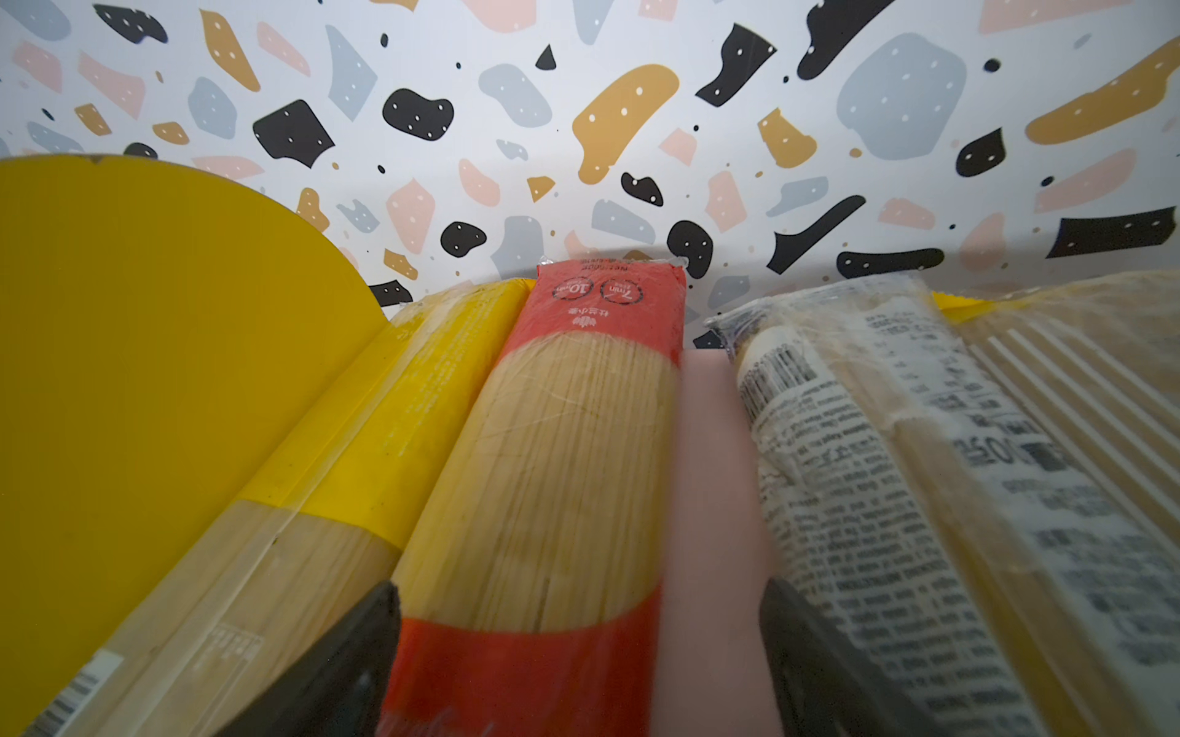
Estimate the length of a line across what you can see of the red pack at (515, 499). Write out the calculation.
Real size: about 7.7 cm
Opposite edges: (433, 492), (666, 512)
Size in pixels = sqrt((666 - 433)^2 + (512 - 492)^2) = 234 px
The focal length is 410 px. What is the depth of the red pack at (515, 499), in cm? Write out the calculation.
Depth = focal length * real size / size in pixels = 410 * 7.7 / 234 = 13.5 cm
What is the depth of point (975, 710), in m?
0.072
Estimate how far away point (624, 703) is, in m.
0.099
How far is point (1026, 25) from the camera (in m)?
0.193
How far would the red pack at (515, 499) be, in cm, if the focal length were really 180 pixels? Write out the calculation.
Depth = focal length * real size / size in pixels = 180 * 7.7 / 234 = 5.9 cm
